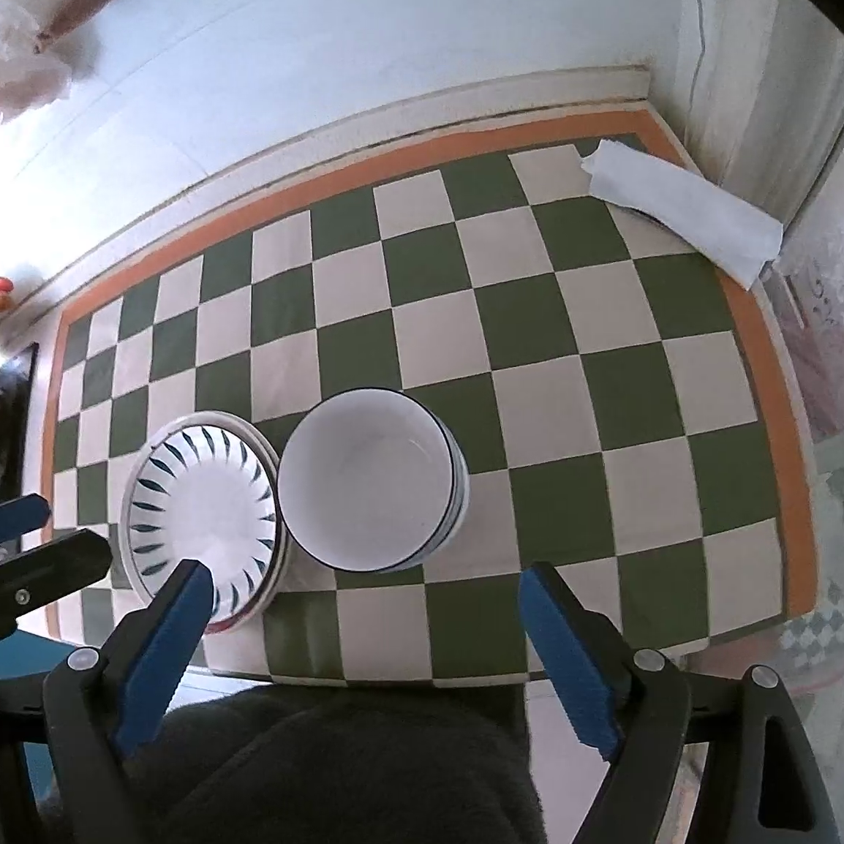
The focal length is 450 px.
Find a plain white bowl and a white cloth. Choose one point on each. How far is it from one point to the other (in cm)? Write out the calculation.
Plain white bowl: at (373, 477), depth: about 27.6 cm
White cloth: at (718, 223), depth: about 27.1 cm
Difference across the image: about 37.8 cm
Depth difference = 27.6 - 27.1 = 0.5 cm
Total distance = sqrt(difference across the image^2 + depth difference^2) = sqrt(37.8^2 + 0.5^2) = 37.8 cm
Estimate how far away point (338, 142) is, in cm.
44.0
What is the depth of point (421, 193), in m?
0.409
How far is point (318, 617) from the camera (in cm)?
37.2
